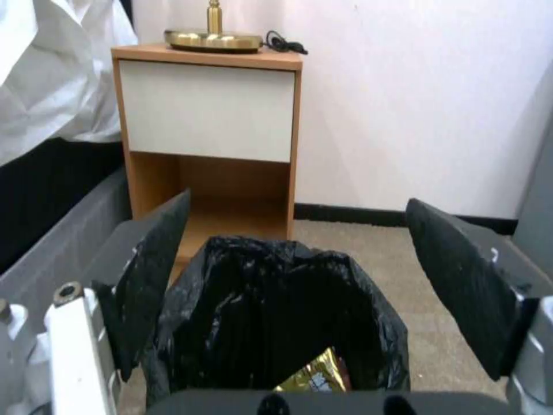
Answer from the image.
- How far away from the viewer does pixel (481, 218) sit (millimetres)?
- 1023 mm.
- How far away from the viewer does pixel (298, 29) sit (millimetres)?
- 844 mm.
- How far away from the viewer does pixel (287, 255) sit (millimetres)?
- 397 mm.
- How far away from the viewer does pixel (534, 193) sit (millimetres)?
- 928 mm.
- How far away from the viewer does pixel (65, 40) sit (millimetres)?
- 403 mm.
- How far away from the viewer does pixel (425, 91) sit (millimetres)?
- 890 mm.
